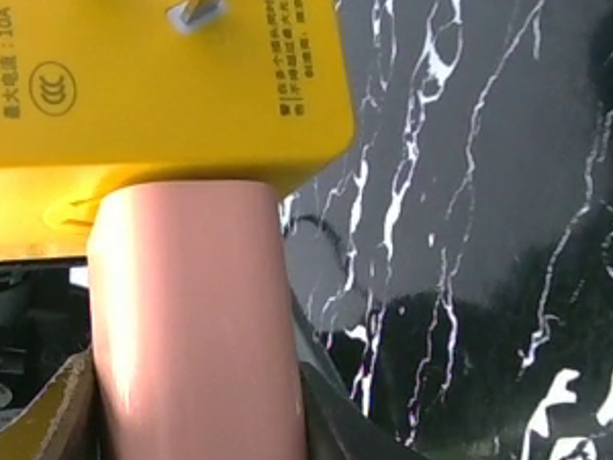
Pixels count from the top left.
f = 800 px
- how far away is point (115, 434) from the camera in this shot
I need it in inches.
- 4.4 inches
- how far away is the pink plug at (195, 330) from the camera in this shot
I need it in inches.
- 4.5 inches
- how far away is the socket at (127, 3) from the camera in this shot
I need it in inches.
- 4.4 inches
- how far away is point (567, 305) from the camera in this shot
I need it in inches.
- 7.6 inches
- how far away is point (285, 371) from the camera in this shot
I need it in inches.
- 4.6 inches
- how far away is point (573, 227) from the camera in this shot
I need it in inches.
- 7.5 inches
